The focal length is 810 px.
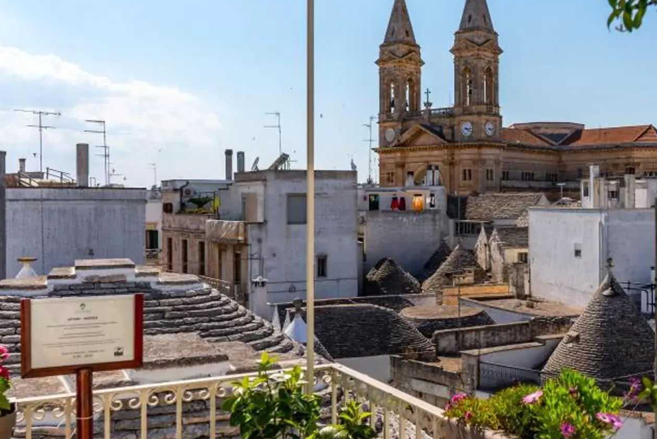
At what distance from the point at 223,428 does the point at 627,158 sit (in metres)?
52.6

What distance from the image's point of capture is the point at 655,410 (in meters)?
1.73

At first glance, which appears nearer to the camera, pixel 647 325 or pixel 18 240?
pixel 647 325

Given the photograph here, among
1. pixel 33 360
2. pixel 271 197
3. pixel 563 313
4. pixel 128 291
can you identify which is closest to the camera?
pixel 33 360

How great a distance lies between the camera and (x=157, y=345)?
6598 millimetres

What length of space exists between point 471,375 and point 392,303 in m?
8.15

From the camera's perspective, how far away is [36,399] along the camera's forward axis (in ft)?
10.3

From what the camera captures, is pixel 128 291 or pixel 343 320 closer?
pixel 128 291

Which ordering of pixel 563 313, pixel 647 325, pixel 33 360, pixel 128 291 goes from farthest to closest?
pixel 563 313
pixel 647 325
pixel 128 291
pixel 33 360

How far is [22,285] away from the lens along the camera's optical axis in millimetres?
9027

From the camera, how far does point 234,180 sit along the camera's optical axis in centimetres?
3014

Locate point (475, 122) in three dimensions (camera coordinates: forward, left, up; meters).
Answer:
(52.49, -9.84, 6.45)

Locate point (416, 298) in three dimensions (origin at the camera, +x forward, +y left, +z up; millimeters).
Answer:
(24170, -2694, -2361)

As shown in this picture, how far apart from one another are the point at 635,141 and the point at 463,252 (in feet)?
93.8

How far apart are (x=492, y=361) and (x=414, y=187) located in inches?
999

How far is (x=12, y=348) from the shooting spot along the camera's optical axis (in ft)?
25.6

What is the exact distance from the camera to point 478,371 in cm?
1563

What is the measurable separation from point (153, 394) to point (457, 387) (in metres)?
13.0

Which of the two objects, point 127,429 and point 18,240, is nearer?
point 127,429

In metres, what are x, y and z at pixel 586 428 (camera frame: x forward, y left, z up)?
(2.15, -0.71, -0.58)

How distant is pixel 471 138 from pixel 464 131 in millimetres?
773

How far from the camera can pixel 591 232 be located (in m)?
22.9

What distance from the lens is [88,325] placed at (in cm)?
282
